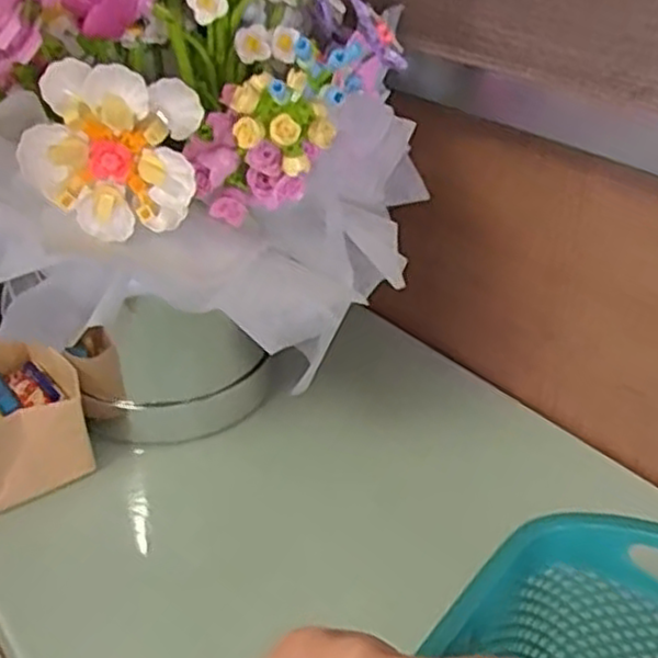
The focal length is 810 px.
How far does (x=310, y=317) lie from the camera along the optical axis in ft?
1.594

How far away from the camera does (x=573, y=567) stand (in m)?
0.387

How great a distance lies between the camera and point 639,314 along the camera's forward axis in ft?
1.745

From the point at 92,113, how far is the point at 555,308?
0.348 meters

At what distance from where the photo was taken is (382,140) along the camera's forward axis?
48.8 centimetres

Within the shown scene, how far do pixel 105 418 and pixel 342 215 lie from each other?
10.56 inches

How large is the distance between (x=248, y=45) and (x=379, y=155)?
0.101 metres

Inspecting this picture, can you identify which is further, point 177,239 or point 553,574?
point 177,239

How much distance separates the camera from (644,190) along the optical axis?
1.670ft

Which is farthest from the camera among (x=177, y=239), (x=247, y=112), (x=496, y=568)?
(x=177, y=239)

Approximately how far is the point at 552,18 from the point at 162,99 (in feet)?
0.783

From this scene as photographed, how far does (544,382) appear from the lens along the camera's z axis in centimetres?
61.9

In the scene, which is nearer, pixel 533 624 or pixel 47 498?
pixel 533 624

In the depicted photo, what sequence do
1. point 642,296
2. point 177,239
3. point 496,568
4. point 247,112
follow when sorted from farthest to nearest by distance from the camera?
point 642,296 → point 177,239 → point 247,112 → point 496,568

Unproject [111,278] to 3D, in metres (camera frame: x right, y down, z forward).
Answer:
(-0.132, -0.031, 0.485)

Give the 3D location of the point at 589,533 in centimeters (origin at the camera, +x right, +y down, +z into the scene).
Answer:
(12.0, 9.4, 37.8)

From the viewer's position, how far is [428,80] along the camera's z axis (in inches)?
23.53

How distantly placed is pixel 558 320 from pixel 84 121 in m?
0.357

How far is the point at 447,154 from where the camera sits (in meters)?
0.596

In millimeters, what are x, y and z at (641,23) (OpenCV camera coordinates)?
(170, -166, 441)

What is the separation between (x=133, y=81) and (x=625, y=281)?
0.335 m

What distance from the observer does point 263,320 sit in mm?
473
